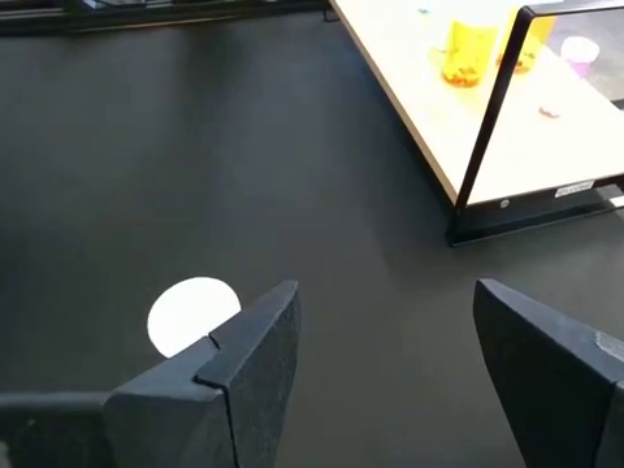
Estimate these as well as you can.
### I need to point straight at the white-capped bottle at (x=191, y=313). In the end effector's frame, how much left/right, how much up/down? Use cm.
Left by 12.3 centimeters, down by 9.5 centimeters

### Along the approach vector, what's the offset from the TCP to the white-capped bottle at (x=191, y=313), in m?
Approximately 0.150 meters

